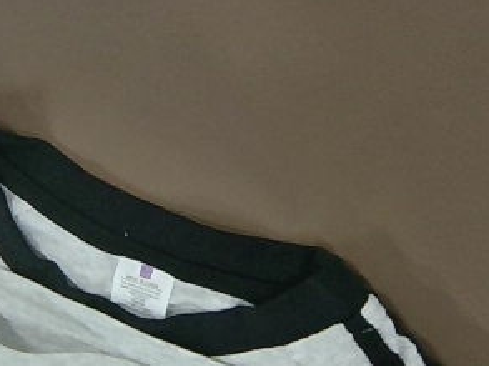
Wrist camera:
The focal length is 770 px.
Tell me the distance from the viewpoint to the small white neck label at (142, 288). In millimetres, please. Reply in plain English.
Along the camera's viewing axis, the small white neck label at (142, 288) is 323 millimetres out.
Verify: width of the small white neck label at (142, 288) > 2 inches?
No
